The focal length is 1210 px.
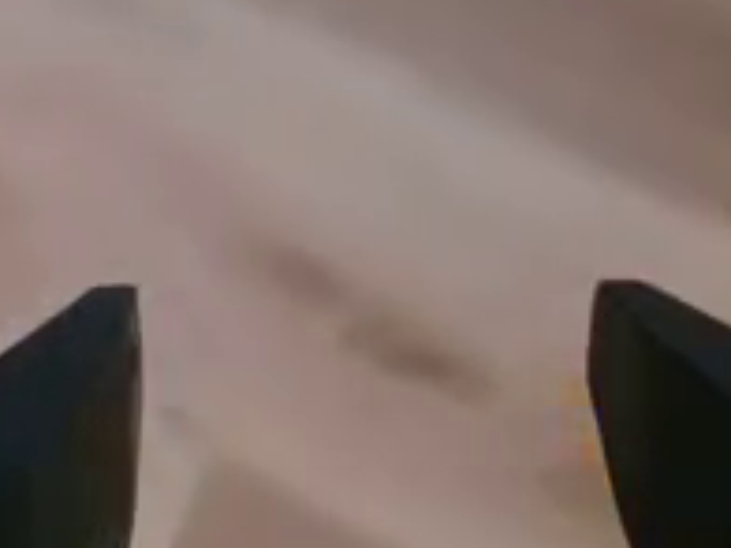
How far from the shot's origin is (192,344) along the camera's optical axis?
0.884ft

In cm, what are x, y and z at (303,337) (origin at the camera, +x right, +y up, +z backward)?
(-1.4, -1.3, -26.1)

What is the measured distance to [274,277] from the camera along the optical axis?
10.29 inches

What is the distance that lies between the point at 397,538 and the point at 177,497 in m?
0.051

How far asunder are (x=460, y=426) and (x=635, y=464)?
0.154 meters

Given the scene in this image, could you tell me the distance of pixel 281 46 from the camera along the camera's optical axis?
0.835 ft

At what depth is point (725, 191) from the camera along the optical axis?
0.232m

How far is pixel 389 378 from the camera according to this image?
0.841 ft

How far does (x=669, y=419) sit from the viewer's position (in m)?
0.093

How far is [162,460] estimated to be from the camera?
0.902 ft

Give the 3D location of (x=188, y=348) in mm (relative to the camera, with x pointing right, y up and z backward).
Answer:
(-40, -16, -270)

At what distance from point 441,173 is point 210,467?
0.275 ft

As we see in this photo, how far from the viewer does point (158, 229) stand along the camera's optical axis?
26.9cm

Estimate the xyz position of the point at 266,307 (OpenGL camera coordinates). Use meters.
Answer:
(-0.022, -0.007, -0.263)

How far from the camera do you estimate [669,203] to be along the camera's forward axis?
0.235 meters

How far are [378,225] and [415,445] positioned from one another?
46 mm
